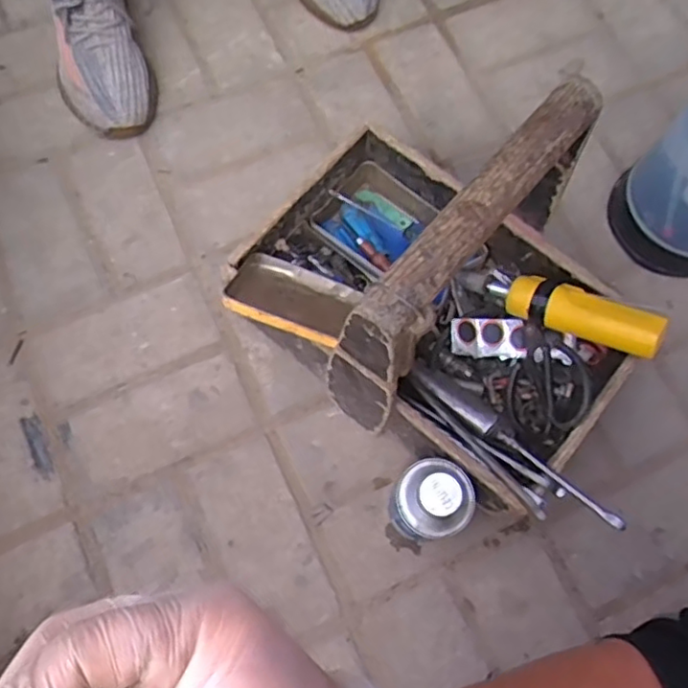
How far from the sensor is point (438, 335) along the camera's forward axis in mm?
651

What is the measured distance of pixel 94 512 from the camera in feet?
2.039

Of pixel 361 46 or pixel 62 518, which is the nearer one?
pixel 62 518

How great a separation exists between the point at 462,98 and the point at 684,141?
0.901 feet

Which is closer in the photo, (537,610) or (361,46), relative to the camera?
(537,610)

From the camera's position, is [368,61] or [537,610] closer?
[537,610]

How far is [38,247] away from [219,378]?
250mm

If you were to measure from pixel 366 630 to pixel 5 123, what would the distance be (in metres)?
0.689

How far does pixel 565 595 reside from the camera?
608 millimetres

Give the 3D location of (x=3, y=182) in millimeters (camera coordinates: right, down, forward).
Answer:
(-386, -183, 726)

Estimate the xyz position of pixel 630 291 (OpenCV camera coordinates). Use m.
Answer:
(0.325, -0.059, 0.725)

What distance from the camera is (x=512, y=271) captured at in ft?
2.186

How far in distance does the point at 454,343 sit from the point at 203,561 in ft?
1.048

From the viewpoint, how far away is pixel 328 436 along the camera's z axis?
0.644 metres

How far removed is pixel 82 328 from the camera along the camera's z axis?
2.216 ft

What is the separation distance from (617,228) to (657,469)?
0.877 feet

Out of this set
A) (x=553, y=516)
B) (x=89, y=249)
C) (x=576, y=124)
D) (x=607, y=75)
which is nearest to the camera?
(x=576, y=124)

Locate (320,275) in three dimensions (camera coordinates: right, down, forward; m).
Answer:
(-0.023, -0.067, 0.630)

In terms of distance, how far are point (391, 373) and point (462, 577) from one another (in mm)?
272

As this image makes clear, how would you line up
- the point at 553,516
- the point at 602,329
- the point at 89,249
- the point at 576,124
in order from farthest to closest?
the point at 89,249 > the point at 553,516 > the point at 602,329 > the point at 576,124

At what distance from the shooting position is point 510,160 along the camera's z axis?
0.426 metres

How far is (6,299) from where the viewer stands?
26.89 inches

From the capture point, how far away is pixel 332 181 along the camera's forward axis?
663 millimetres
